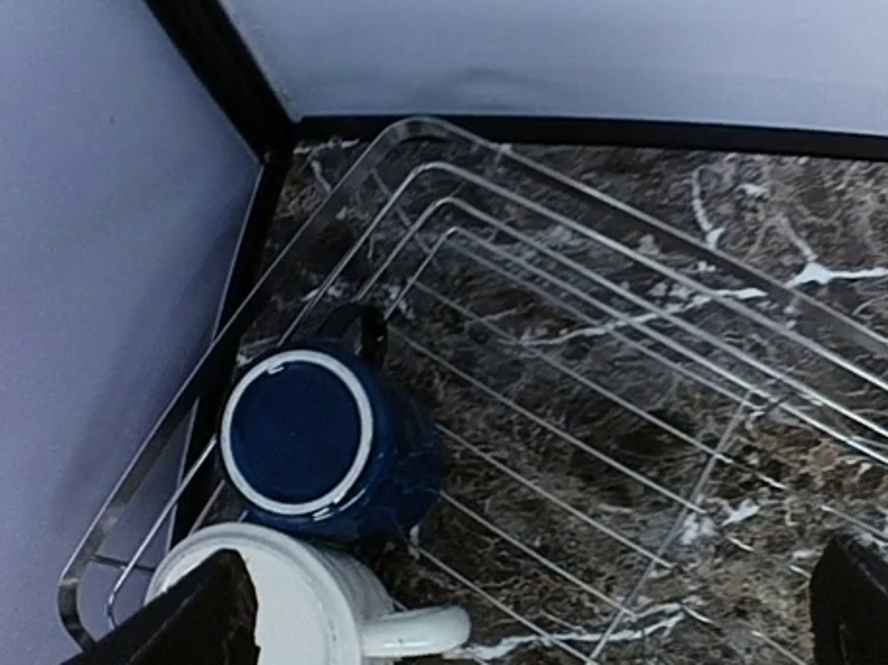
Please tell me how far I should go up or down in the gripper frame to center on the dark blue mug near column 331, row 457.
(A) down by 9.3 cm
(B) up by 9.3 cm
A
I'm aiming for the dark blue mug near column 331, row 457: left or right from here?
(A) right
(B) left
B
